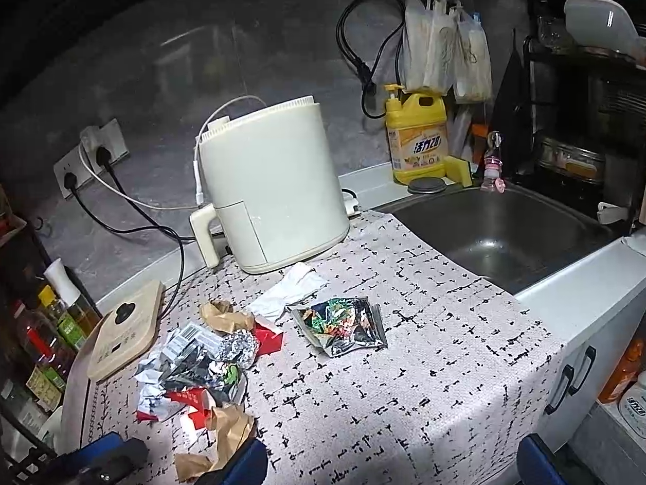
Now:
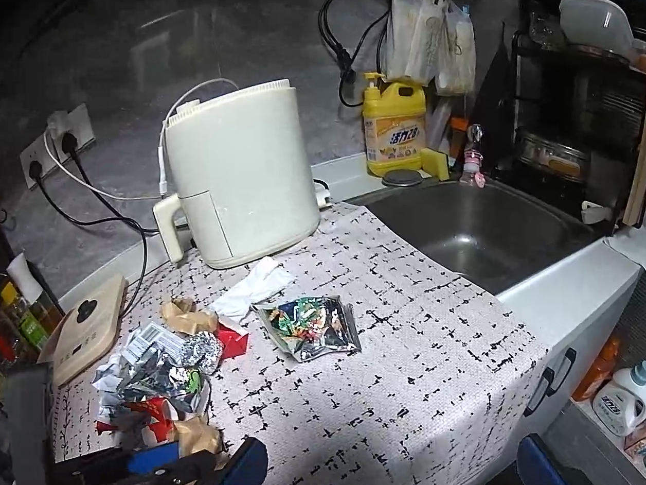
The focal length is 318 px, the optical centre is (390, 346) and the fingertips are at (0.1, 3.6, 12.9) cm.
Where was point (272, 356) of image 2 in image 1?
[306, 352]
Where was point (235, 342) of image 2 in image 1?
[271, 339]
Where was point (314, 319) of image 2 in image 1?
[344, 318]
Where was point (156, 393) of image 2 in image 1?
[195, 384]
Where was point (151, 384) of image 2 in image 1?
[191, 376]
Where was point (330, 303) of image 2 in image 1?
[359, 303]
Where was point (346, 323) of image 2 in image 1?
[374, 321]
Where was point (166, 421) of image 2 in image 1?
[205, 410]
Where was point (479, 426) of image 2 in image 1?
[497, 418]
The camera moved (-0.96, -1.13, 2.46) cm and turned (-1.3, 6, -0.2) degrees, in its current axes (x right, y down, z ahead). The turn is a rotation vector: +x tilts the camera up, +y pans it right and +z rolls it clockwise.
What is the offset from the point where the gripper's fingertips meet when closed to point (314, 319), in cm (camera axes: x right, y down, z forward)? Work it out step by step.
In image 1: (344, 318)
Lens distortion: small
With the camera's turn undone = (344, 318) rotated by (1.3, -6, 0.2) degrees = (309, 310)
Parallax in y = 310 - 319 = -9 px, too small to triangulate
Depth by eye ≈ 30.7 cm
Right of the camera ≈ -7.5 cm
Down from the camera ≈ -2.7 cm
From the fingertips = (right, down, depth) - fingertips = (-7.5, -2.7, 30.7) - (0.1, 3.6, 12.9) = (-7.6, -6.3, 17.8) cm
Would closing now pinch that exact spot? no
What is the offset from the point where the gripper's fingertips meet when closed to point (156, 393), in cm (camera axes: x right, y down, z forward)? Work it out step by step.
In image 1: (195, 384)
Lens distortion: too large to triangulate
Depth by eye ≈ 23.7 cm
Right of the camera ≈ -22.2 cm
Down from the camera ≈ 4.4 cm
From the fingertips = (right, down, depth) - fingertips = (-22.2, 4.4, 23.7) - (0.1, 3.6, 12.9) = (-22.3, 0.8, 10.8) cm
Would closing now pinch that exact spot? no
